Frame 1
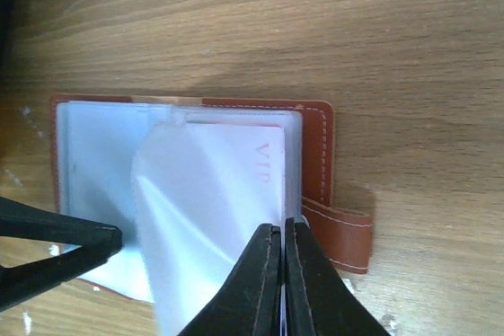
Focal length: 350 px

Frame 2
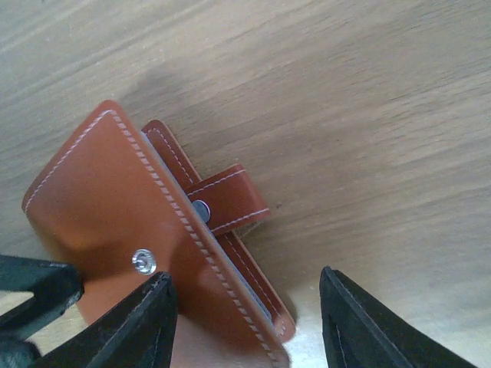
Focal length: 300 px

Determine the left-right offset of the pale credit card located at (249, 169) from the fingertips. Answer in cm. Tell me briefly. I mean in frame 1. Estimate: 1.3cm left.
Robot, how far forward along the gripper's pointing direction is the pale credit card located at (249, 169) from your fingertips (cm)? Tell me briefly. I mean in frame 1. The pale credit card located at (249, 169): 3.9cm.
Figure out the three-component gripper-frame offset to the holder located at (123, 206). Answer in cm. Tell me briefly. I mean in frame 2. That's 4.2cm left, 2.1cm up and 1.6cm forward.
